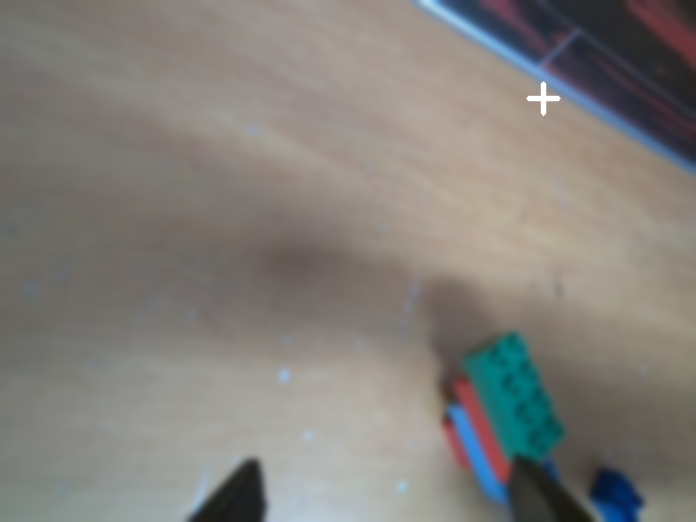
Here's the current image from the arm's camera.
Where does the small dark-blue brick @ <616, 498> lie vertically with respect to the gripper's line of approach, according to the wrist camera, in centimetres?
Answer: down 18.2 centimeters
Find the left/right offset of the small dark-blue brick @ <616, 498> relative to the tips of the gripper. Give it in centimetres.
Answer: right 20.0 centimeters
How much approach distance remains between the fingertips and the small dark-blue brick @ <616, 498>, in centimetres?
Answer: about 10.7 centimeters
